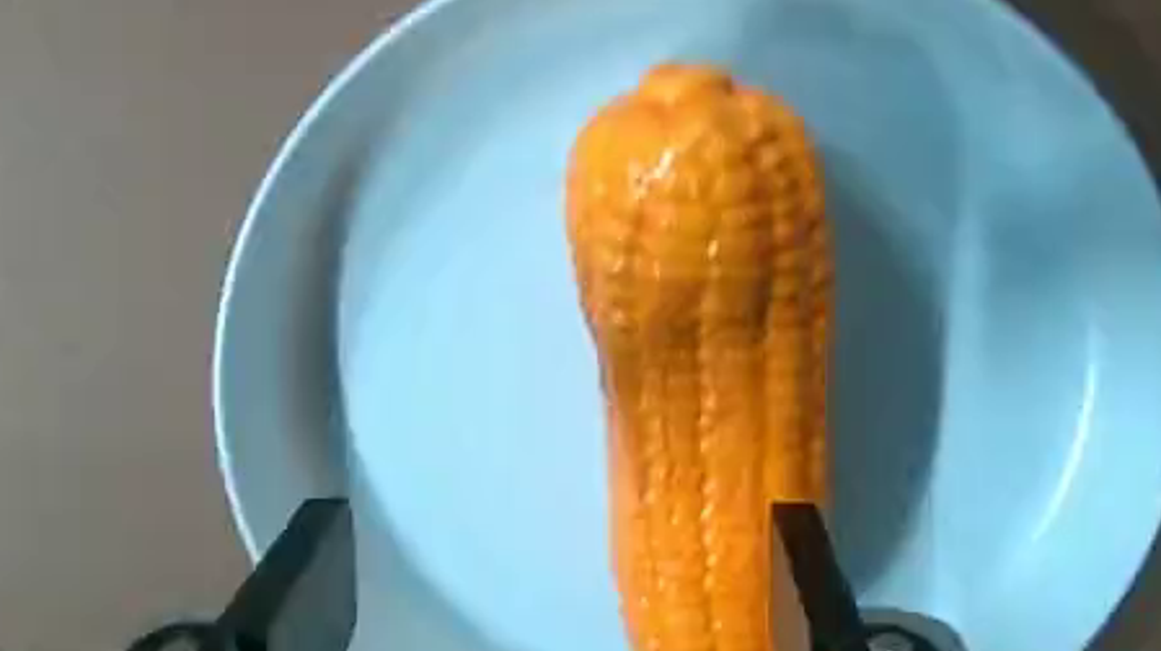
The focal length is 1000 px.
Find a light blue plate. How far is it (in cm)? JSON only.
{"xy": [438, 331], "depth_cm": 20.3}
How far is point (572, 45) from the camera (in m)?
0.186
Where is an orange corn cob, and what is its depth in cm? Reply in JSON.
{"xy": [699, 331], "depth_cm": 15.8}
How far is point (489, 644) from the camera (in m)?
0.218
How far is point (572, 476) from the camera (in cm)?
21.0
